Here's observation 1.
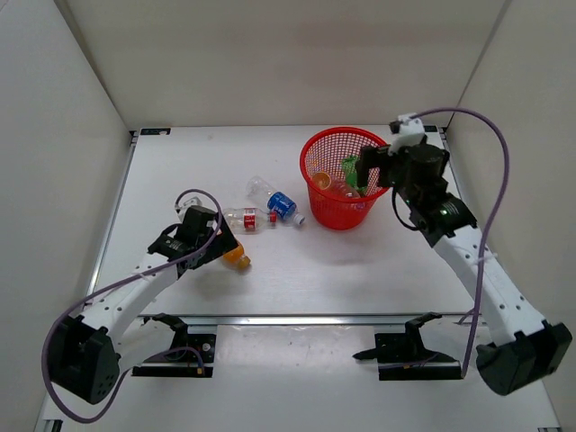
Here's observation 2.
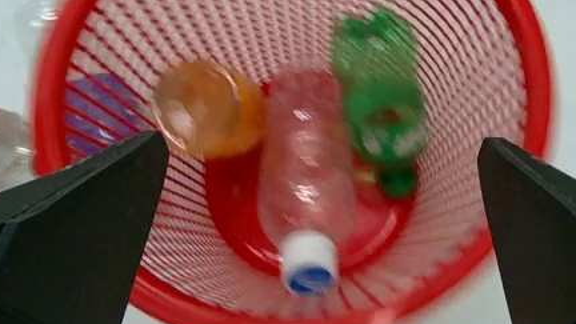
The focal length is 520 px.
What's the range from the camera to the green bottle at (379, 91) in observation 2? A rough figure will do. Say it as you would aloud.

thirty-seven centimetres

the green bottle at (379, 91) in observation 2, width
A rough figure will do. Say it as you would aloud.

six centimetres

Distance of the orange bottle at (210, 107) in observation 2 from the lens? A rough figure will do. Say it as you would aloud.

thirty-four centimetres

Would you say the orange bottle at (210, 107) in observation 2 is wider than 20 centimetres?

no

